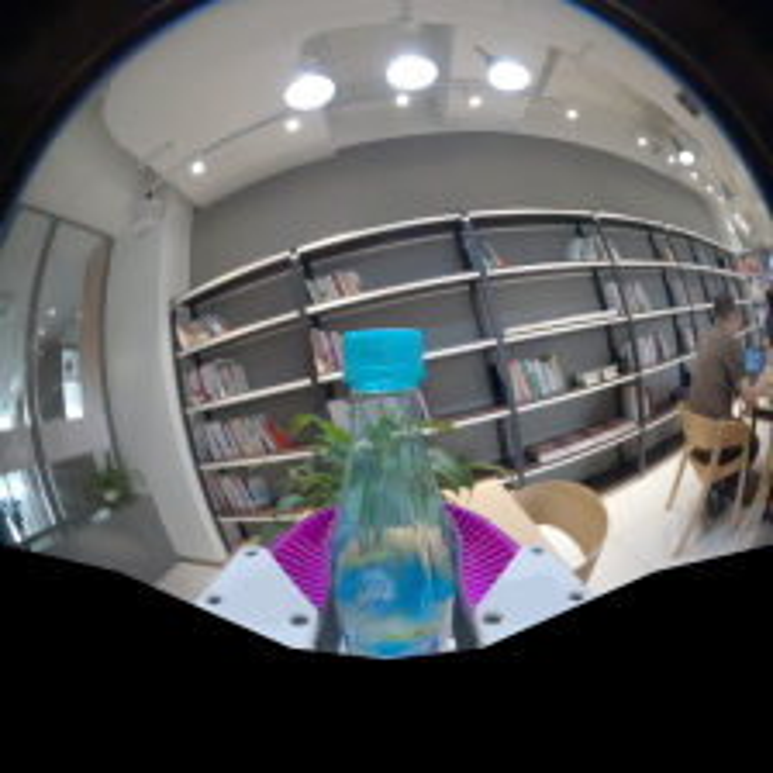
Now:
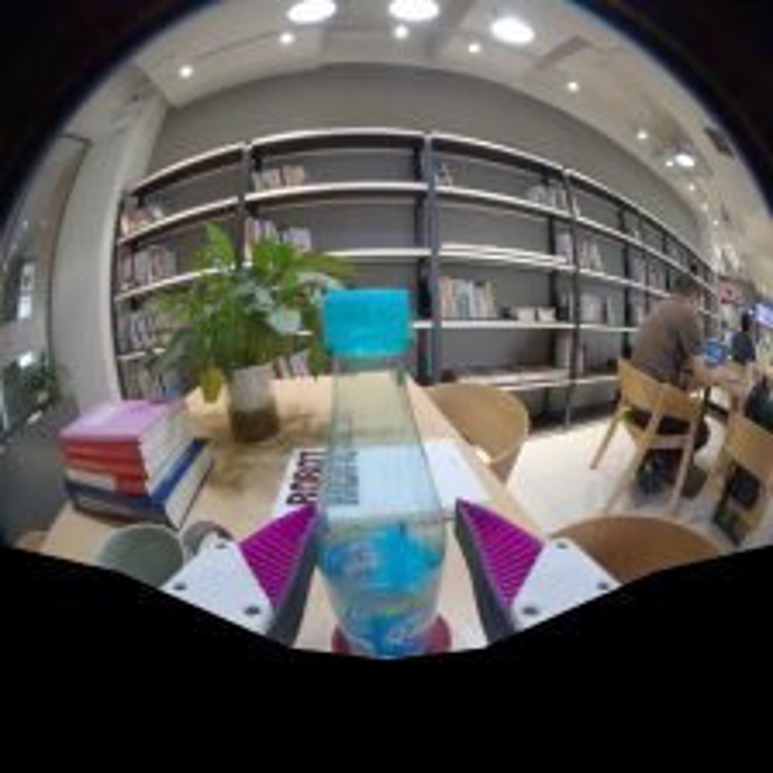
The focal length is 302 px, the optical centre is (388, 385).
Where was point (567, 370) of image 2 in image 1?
[636, 419]
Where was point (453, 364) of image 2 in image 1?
[532, 440]
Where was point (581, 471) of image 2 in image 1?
[658, 514]
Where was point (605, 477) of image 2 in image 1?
[679, 515]
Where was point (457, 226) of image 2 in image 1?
[512, 304]
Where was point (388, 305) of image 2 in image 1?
moved
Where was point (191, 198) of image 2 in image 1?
[249, 311]
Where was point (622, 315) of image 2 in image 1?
[675, 343]
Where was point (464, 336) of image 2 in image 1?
[539, 415]
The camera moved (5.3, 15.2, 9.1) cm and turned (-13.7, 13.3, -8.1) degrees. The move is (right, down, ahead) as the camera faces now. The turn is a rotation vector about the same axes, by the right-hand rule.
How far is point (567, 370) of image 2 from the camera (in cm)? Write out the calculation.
Match in image 1: (636, 419)
Lens distortion: too large to triangulate
Depth by eye ~ 193.9 cm
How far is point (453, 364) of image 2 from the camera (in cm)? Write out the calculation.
Match in image 1: (532, 440)
Lens distortion: too large to triangulate
Depth by eye ~ 207.8 cm
